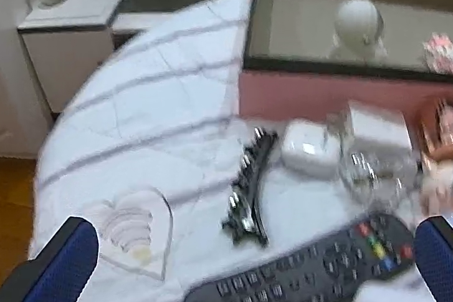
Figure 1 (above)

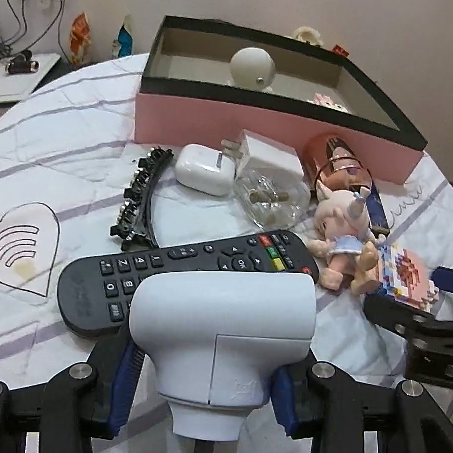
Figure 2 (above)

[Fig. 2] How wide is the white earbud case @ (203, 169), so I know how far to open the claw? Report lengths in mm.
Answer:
approx. 42 millimeters
